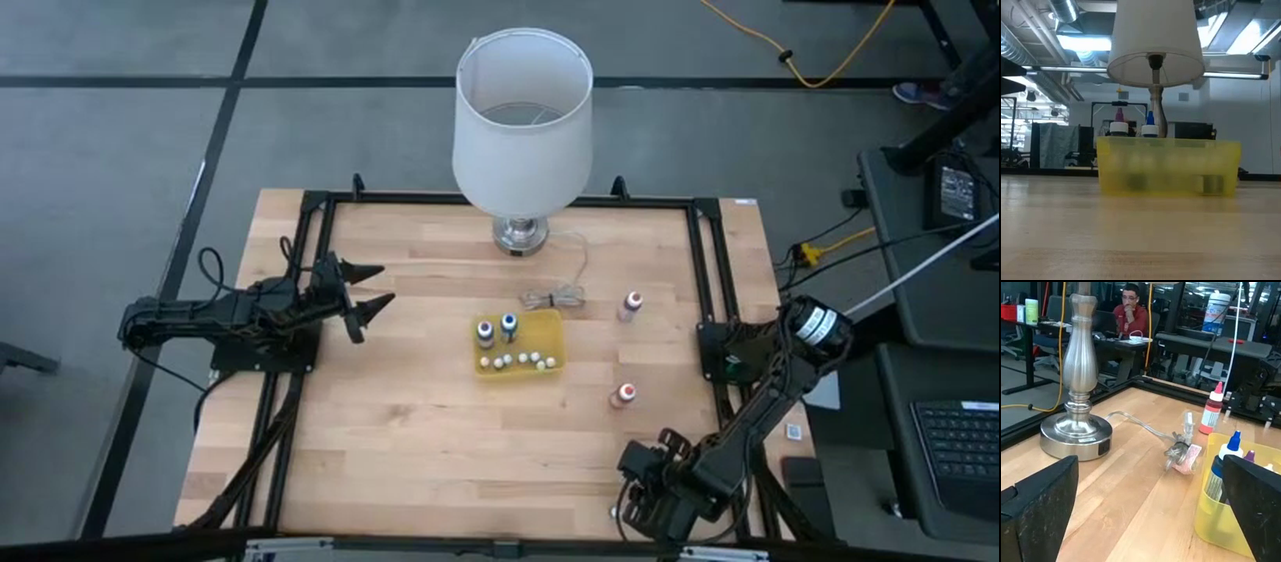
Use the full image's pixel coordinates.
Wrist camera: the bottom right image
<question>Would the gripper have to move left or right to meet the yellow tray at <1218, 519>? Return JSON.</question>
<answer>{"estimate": "right"}</answer>
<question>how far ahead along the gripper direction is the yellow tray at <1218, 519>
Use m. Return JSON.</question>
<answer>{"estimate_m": 0.119}</answer>
